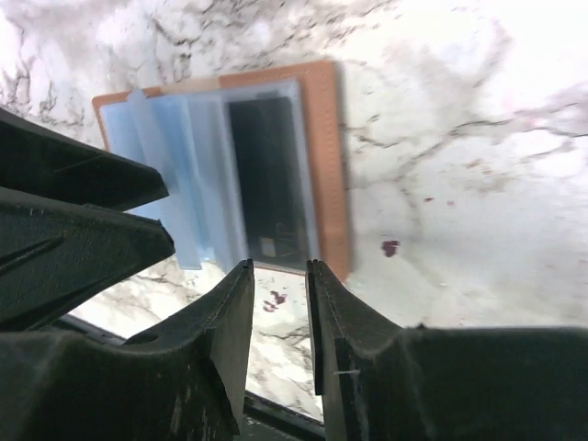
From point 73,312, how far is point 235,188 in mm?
279

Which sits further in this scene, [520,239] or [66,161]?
[66,161]

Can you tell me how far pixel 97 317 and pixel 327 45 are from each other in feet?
1.046

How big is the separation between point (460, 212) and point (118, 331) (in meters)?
0.311

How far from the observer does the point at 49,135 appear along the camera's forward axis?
0.159 m

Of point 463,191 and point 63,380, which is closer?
point 63,380

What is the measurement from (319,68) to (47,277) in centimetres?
12.8

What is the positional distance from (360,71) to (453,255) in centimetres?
8.9

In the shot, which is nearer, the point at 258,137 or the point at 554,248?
the point at 554,248

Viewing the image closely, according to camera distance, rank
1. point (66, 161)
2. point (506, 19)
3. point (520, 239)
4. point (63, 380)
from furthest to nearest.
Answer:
point (66, 161) → point (520, 239) → point (506, 19) → point (63, 380)

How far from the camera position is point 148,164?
0.666 ft

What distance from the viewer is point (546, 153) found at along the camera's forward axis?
5.09 inches

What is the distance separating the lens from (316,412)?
9.51 inches

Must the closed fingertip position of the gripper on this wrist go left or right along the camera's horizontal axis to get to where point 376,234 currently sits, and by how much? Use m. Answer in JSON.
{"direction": "right", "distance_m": 0.044}

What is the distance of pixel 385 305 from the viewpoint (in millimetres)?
185

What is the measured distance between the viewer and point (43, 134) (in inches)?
6.21

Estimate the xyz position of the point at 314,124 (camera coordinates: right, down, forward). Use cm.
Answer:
(0.8, -4.3, 15.7)

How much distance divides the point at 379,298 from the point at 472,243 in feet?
0.178

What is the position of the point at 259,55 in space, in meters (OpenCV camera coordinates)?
(-0.017, -0.078, 0.166)

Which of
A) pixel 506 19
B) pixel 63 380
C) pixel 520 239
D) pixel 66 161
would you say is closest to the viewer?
pixel 63 380

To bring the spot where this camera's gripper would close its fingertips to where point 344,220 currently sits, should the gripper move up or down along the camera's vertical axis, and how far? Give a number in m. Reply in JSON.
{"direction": "up", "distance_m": 0.021}

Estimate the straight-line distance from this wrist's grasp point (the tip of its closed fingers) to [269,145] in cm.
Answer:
5.9

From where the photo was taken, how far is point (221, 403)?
0.270 ft

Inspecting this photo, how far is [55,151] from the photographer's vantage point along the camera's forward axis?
0.161 m

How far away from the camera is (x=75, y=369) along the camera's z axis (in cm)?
3.6

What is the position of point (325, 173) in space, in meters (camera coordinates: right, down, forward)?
(0.013, -0.023, 0.164)

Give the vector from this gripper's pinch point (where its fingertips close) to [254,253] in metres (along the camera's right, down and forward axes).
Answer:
(-0.017, -0.003, 0.049)
